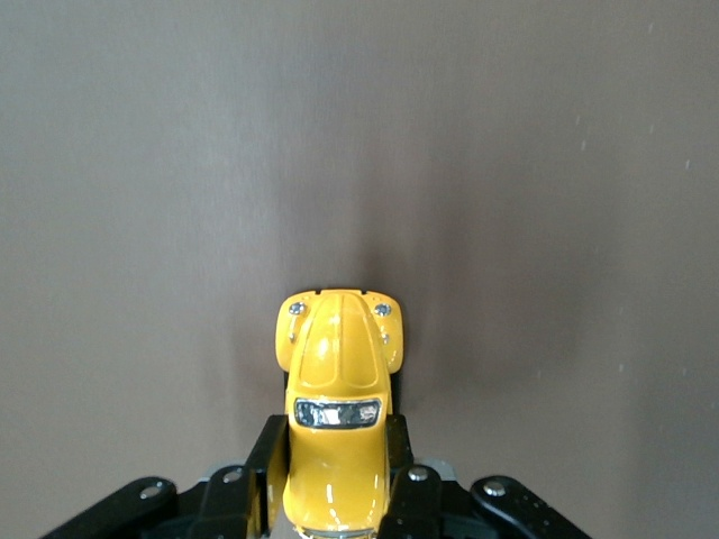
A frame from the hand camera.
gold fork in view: no
yellow beetle car position in the image: (337, 393)
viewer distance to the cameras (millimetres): can't see any cameras
